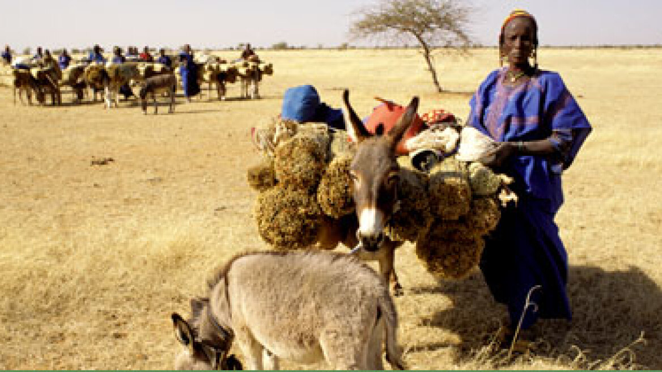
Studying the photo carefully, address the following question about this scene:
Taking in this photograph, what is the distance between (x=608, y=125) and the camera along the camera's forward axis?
14.7 metres

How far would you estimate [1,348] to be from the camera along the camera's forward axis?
3.99 meters

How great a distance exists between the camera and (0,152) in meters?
12.3

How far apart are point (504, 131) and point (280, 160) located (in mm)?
1653

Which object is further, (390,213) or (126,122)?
(126,122)

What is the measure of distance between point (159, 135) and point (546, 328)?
12970 millimetres

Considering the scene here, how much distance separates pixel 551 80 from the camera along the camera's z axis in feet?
11.9

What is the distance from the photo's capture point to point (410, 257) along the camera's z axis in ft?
20.5

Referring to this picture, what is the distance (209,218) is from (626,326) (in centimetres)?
515

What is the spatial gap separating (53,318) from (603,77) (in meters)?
36.2

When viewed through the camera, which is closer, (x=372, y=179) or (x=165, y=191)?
(x=372, y=179)

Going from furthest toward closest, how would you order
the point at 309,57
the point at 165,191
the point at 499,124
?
the point at 309,57, the point at 165,191, the point at 499,124

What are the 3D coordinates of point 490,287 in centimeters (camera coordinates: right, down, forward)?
(138, 87, 441)

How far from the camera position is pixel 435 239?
3.78 m

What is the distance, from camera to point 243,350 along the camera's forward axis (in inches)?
122

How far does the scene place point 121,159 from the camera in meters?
11.9

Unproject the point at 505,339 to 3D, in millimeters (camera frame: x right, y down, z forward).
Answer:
(1424, 1249, 4164)

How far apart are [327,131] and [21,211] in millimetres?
5691

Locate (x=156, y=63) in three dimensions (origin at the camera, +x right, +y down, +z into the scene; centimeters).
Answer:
(-828, -579, 2422)

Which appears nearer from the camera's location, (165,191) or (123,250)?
(123,250)

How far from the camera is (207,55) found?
3212 centimetres

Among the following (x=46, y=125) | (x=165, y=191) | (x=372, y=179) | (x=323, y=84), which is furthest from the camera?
(x=323, y=84)

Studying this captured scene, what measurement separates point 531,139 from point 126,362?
11.4ft
